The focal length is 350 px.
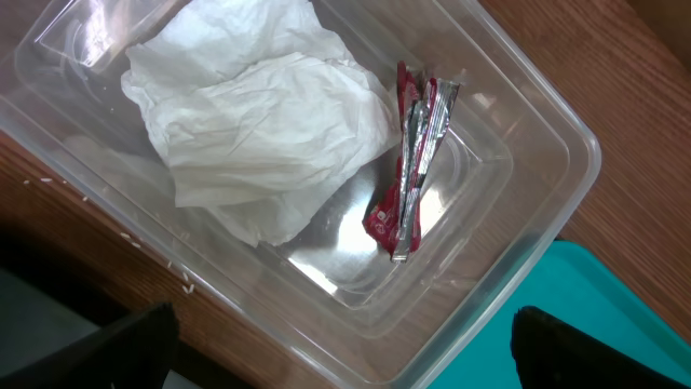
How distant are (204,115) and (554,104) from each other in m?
0.20

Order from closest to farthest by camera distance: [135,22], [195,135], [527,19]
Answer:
[195,135]
[135,22]
[527,19]

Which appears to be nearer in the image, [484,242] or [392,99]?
[392,99]

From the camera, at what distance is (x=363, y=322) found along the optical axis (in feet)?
0.92

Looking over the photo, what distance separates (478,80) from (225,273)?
209mm

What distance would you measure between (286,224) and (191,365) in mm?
133

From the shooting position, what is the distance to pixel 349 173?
0.24m

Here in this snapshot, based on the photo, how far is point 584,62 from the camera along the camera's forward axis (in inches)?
11.62

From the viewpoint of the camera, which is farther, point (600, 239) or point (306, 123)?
point (600, 239)

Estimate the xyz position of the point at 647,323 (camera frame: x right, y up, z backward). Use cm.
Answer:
(27.5, -11.7, -31.8)

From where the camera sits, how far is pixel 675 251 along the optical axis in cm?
32.4

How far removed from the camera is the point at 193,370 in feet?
0.85

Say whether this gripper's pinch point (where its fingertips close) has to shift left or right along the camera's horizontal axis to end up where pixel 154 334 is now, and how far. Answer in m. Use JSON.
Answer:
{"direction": "left", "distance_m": 0.045}

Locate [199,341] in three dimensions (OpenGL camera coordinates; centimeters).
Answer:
(-11.2, -11.0, -26.3)

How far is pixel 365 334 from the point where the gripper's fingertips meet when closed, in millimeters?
201

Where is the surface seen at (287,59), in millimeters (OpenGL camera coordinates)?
(-38, 86, -223)

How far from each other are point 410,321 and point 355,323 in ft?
0.15

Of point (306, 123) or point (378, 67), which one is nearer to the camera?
point (306, 123)

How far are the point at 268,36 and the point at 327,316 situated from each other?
209 mm

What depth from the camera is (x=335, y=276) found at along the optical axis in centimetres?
27.4

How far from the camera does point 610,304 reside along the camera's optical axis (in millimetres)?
315

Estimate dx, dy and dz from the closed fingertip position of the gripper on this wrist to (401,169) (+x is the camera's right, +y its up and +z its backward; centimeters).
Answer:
(3.4, 5.0, -12.3)

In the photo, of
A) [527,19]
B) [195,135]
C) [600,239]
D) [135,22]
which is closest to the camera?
[195,135]

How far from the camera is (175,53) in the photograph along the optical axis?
0.756ft

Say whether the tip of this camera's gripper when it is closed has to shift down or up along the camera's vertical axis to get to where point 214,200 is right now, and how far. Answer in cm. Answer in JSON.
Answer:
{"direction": "up", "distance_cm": 3.1}

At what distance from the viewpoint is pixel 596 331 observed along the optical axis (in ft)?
1.03

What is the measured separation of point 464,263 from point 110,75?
0.30 metres
